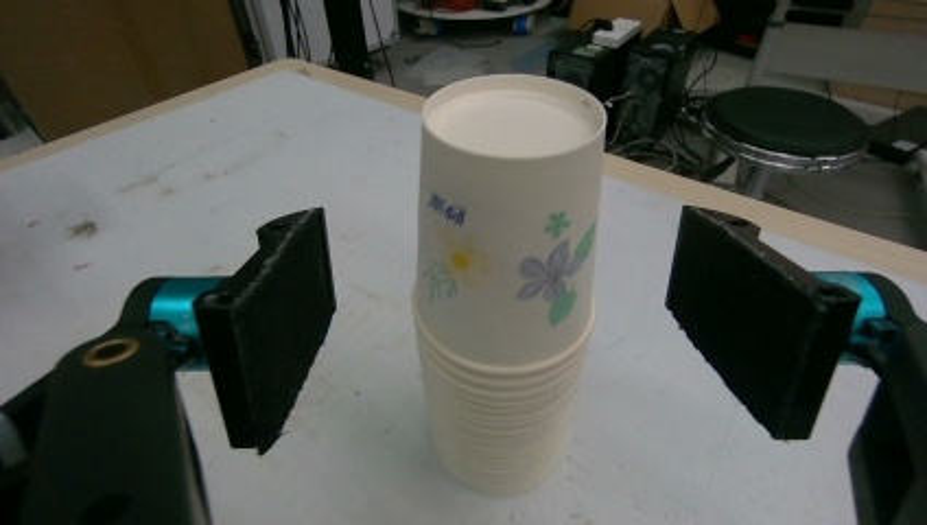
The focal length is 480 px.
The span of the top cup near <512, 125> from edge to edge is 2.2 inches.
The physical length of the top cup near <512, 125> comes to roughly 3.9 inches.
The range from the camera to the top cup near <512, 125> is 5.4 inches.
